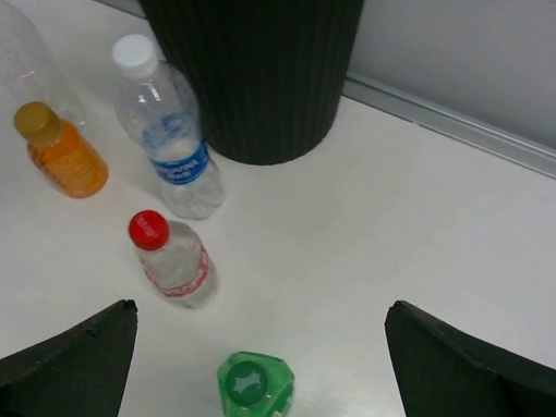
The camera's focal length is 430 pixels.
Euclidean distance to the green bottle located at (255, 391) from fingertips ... 6 inches
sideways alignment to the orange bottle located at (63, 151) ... left 8 inches
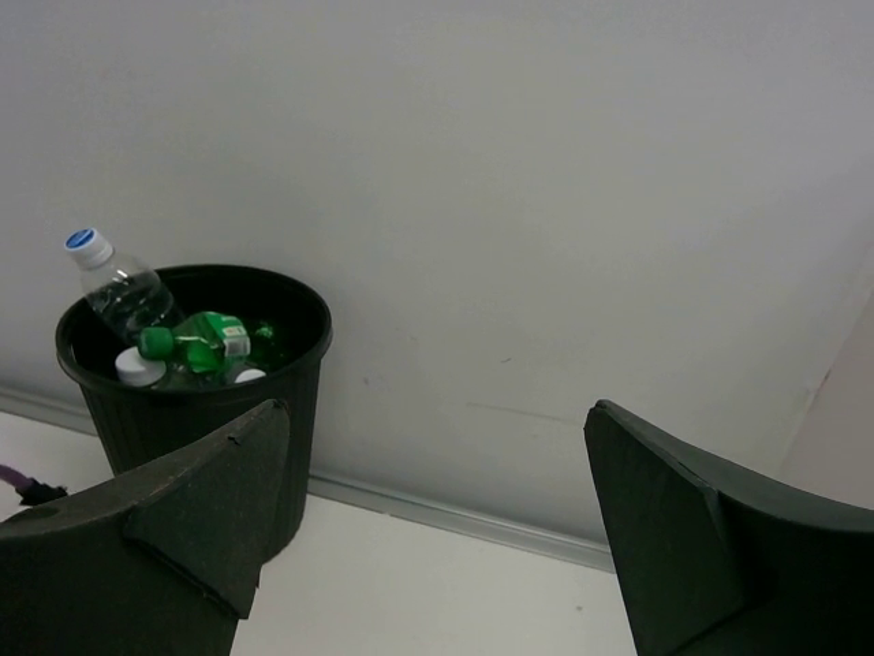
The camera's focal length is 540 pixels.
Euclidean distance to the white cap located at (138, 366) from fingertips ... 17 inches
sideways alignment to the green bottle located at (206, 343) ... left 9 inches
